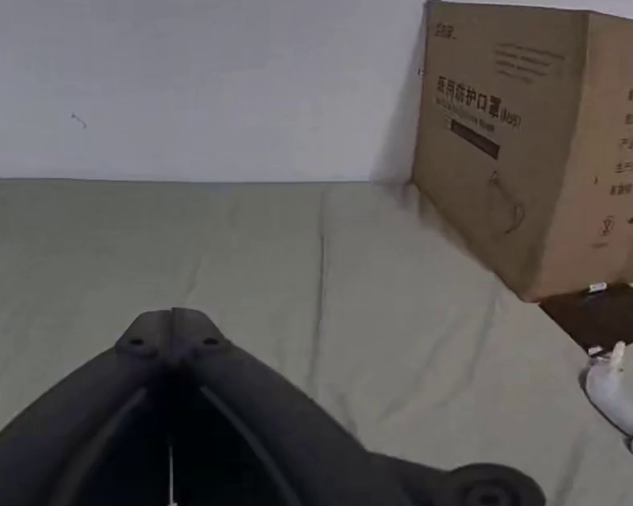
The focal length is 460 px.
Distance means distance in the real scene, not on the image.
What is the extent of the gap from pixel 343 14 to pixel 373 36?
101mm

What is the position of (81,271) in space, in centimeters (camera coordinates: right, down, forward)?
(-40.7, 4.8, 74.0)

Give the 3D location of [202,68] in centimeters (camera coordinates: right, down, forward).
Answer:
(-27.1, -45.5, 104.1)

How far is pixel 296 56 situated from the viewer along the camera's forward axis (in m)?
1.083

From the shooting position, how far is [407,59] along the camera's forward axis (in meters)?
1.155

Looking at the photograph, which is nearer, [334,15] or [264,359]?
[264,359]

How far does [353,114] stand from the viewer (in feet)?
3.923

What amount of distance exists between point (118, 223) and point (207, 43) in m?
0.496

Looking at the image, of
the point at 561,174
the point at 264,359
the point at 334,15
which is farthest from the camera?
the point at 334,15

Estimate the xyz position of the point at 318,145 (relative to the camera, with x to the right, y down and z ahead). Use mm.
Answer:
(11, -284, 1217)

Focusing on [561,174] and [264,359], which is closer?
[264,359]

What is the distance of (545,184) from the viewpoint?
2.503ft

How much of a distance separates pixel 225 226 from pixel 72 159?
500 millimetres

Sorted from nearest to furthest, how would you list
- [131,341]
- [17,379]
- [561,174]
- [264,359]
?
[131,341], [17,379], [264,359], [561,174]

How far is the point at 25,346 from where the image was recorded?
0.556 m

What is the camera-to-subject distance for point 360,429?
1.813 feet

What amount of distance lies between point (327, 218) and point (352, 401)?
0.534m

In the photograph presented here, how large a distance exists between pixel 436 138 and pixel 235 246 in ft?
1.961

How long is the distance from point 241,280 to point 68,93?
691mm

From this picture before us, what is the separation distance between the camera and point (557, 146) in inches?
28.31

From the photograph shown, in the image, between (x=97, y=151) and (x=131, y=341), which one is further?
(x=97, y=151)

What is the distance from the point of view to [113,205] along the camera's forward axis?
0.989 meters

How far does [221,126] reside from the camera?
1128mm
